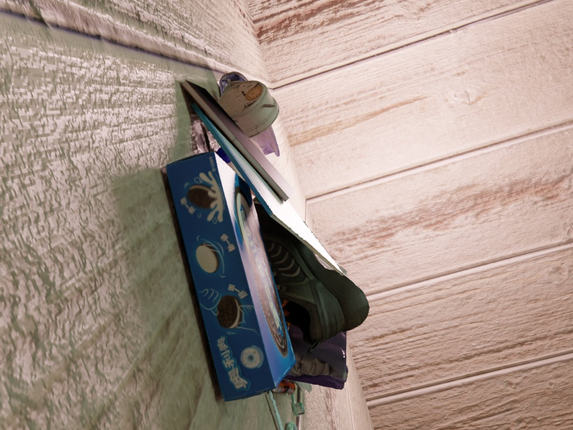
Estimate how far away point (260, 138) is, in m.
1.079
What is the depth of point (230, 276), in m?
0.601
